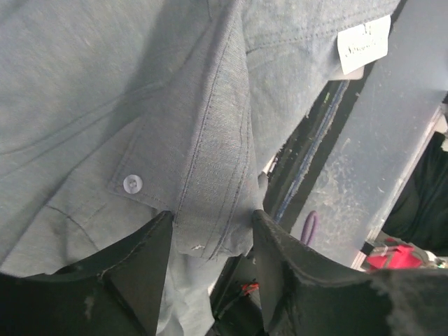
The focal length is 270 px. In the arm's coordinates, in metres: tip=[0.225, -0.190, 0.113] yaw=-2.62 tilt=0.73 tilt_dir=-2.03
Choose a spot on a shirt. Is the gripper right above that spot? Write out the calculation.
Shirt: at (105, 105)
Going straight down, the gripper lands at: (212, 216)
Gap right in the picture ≈ -0.030 m
Gap up in the picture ≈ 0.053 m
Picture right, in the arm's axes = (cos(yaw), sin(yaw)) = (cos(-2.62), sin(-2.62)) = (-0.867, -0.498)
Picture up, in the arm's axes = (-sin(yaw), cos(yaw)) = (0.498, -0.867)
Move = gap right × picture right + gap up × picture up = -0.030 × (-0.867, -0.498) + 0.053 × (0.498, -0.867) = (0.052, -0.031) m
Target = tip + move = (0.225, -0.190) + (0.052, -0.031) = (0.277, -0.221) m
Distance to move = √(0.052² + (-0.031)²) = 0.061 m
Lined up (within 0.02 m)? 0.061 ≥ 0.02, so no
